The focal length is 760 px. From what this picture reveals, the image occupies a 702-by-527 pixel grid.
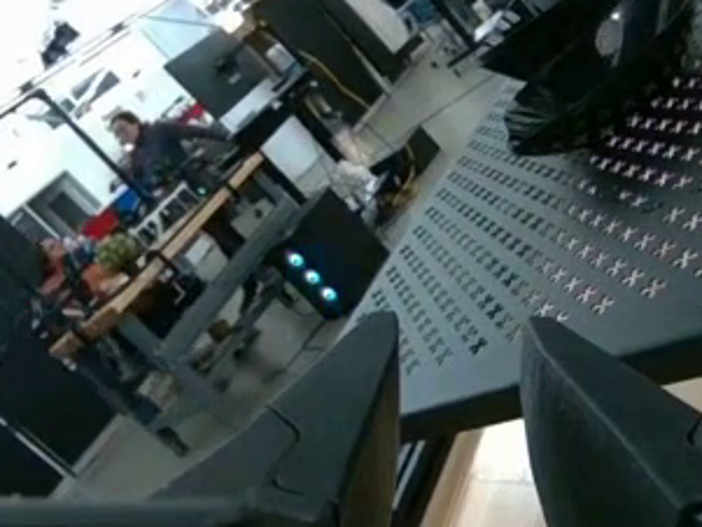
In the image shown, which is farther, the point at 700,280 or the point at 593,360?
the point at 700,280

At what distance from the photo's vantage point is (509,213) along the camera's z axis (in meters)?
0.311

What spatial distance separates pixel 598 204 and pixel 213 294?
366.3cm

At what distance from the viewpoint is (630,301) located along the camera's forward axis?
199 mm

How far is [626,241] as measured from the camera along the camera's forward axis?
221mm

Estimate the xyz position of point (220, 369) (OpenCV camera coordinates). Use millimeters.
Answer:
(-693, 566, 4156)

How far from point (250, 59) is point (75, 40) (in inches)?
34.56

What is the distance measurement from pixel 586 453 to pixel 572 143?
247 millimetres

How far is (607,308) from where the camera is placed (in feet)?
0.673

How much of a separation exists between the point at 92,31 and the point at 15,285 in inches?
52.58

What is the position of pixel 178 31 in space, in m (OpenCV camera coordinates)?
(-0.912, -1.237, 4.028)

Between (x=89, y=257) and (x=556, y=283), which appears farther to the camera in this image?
(x=89, y=257)

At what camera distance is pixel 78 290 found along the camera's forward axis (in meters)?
3.690

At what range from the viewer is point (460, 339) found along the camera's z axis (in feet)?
0.867

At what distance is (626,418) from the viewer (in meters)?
0.073

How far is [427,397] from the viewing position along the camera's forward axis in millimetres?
256

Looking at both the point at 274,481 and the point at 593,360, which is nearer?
the point at 274,481
